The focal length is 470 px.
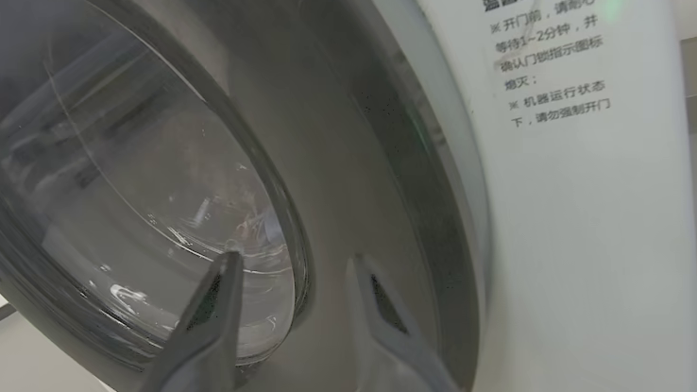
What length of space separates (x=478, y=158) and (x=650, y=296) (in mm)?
77

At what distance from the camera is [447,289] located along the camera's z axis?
14.4 cm

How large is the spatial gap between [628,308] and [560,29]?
10.6 centimetres

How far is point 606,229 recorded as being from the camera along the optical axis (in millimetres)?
168

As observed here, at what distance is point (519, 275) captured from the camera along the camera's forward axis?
0.19m

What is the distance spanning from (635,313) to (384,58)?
138mm

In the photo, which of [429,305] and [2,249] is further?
[2,249]

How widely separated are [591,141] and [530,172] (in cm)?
2.1

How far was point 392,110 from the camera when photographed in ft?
0.40

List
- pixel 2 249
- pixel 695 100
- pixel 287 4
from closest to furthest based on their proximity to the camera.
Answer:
pixel 287 4, pixel 2 249, pixel 695 100

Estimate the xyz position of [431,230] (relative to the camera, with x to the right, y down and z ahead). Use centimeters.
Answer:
(2.2, 0.9, 13.3)

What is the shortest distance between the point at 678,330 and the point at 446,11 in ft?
0.46

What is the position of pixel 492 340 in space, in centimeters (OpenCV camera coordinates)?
(6.3, 6.5, 21.9)

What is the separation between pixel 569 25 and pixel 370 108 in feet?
0.21

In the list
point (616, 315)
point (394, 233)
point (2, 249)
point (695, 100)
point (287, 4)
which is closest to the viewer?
point (287, 4)

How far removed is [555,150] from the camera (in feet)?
0.52

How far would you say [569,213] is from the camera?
0.559 feet

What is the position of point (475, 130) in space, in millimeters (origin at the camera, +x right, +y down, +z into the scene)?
(43, -22, 166)

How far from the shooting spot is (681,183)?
6.00 inches

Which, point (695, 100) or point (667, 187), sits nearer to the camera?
point (667, 187)

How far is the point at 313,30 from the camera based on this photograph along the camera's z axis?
0.11m

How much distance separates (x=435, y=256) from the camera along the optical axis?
138 mm
